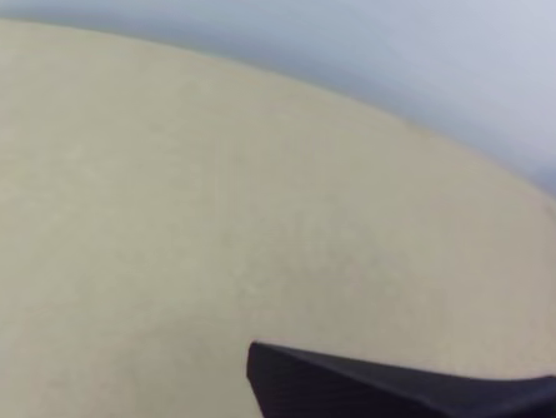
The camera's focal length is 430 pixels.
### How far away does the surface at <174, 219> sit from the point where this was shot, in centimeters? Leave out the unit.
31.3

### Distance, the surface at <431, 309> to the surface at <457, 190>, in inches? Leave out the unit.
7.3

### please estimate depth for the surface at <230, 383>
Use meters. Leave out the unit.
0.262

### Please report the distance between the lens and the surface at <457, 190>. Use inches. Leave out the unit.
19.7

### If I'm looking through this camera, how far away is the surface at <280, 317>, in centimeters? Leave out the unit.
30.5

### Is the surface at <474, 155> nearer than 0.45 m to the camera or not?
No.

